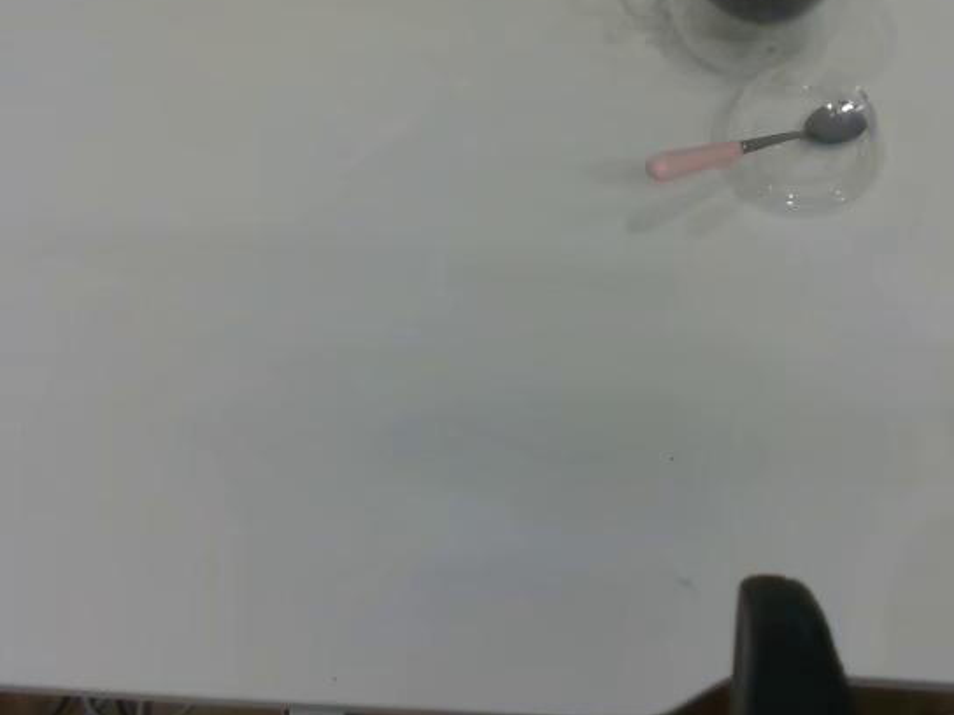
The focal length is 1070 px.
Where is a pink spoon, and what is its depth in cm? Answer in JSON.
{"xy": [719, 155], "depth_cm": 55.3}
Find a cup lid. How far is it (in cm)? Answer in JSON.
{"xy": [805, 149], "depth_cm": 56.3}
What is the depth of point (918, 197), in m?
0.555
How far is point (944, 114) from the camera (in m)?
0.576
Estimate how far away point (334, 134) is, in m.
0.557
